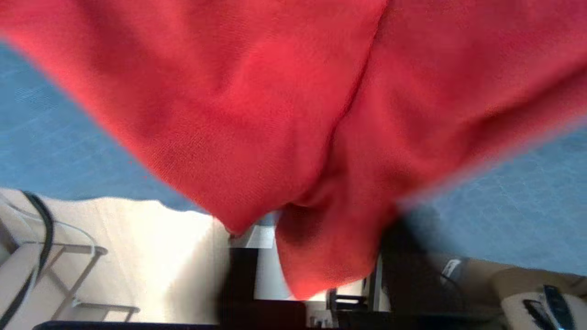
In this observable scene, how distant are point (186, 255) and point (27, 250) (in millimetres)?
647

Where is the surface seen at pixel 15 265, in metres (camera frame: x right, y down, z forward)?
(-1.072, 0.371, 1.150)

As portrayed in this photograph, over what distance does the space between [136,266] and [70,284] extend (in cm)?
40.3

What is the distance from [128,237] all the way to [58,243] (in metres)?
0.318

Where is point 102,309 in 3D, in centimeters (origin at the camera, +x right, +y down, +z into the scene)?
(-94.0, 68.8, 146.5)

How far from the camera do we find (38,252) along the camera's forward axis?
1.173m

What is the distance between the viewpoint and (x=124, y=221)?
106.3cm

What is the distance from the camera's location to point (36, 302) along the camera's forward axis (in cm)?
123.8

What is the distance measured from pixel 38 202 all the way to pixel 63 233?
166 mm

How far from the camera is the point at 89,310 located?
1.450 metres

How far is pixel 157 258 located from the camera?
46.34 inches

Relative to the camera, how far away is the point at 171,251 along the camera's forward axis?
1.142 m

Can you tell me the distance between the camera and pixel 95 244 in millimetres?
1155

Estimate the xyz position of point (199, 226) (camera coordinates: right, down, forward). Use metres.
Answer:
(-0.331, 0.200, 1.044)

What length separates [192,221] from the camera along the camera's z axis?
1.030 m

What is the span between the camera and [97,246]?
3.802 ft

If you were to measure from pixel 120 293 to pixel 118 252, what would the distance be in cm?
30.9
